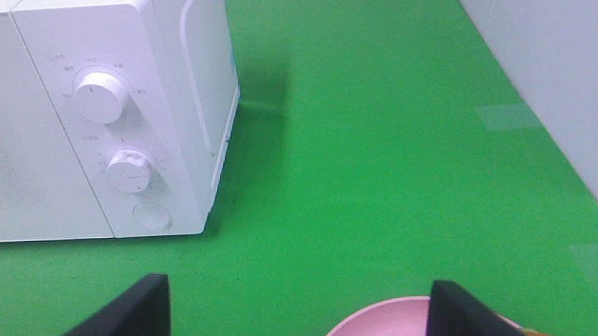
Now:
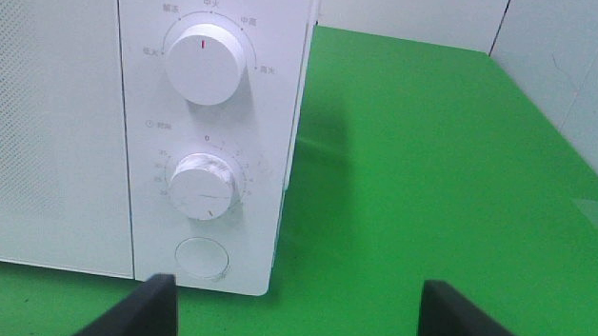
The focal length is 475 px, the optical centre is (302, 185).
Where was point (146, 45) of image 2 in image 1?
[62, 92]
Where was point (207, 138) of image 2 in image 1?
[122, 140]
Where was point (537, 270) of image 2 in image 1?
[423, 176]
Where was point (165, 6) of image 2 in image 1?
[65, 68]
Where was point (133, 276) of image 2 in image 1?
[113, 235]
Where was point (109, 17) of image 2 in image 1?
[34, 81]
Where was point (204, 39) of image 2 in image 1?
[90, 86]
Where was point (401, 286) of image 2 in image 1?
[311, 208]
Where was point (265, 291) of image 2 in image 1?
[202, 230]
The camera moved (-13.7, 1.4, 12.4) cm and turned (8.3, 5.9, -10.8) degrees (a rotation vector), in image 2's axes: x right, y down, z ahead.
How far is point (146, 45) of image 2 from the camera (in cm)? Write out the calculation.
Same point in image 1: (62, 92)
Lens distortion: small
Without the rotation = (62, 92) rotated by (-8.3, -5.9, 10.8) degrees = (21, 109)
Disparity in x = 21 - 146 = -125 px
Pixels from centre = 21 - 302 = -281 px
Depth = (focal length * move right - pixels from centre * move ahead) / disparity = (475 * (-13.7) - (-281) * 12.4) / (-125) = (-6507.5 - (-3484.4)) / (-125) = -3023.1 / (-125) = 24.2 cm
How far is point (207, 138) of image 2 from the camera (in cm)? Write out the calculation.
Same point in image 1: (122, 140)
Lens distortion: small
Without the rotation = (122, 140) rotated by (-8.3, -5.9, 10.8) degrees = (71, 169)
Disparity in x = 71 - 207 = -136 px
Pixels from centre = 71 - 302 = -231 px
Depth = (focal length * move right - pixels from centre * move ahead) / disparity = (475 * (-13.7) - (-231) * 12.4) / (-136) = (-6507.5 - (-2864.4)) / (-136) = -3643.1 / (-136) = 26.8 cm
